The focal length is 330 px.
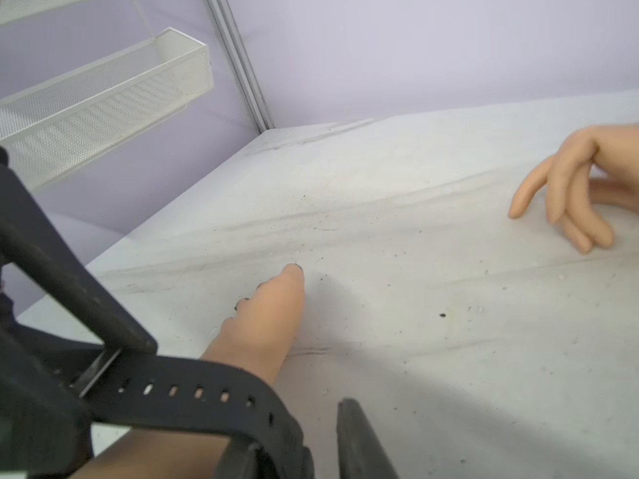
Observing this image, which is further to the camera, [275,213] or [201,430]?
[275,213]

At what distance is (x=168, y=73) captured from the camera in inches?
17.57

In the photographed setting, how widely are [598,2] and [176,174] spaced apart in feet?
2.15

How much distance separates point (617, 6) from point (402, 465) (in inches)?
18.10

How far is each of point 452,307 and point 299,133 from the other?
0.49 m

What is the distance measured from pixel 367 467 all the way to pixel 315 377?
0.16m

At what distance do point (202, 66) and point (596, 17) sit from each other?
1.621ft

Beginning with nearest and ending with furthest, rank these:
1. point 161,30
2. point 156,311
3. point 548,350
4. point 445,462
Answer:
point 445,462, point 548,350, point 156,311, point 161,30

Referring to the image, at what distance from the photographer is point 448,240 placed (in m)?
0.28

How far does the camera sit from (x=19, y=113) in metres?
0.43

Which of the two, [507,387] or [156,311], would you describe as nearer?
[507,387]

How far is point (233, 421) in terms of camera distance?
78 millimetres

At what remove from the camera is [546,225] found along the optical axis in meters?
0.26

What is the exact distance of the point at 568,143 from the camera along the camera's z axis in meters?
0.21

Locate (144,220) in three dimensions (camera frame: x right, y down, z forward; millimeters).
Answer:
(-336, -35, 604)

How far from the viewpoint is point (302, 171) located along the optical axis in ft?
1.60

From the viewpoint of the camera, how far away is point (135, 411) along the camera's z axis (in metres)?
0.07

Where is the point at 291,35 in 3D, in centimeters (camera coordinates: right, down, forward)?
(-5.4, -35.5, 59.8)

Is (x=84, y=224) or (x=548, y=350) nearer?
(x=548, y=350)

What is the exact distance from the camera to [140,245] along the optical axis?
484mm

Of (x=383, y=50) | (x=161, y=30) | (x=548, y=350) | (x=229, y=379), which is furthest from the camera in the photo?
(x=161, y=30)

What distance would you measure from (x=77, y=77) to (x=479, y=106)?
588 millimetres

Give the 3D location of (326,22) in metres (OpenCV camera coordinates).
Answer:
(0.009, -0.341, 0.545)
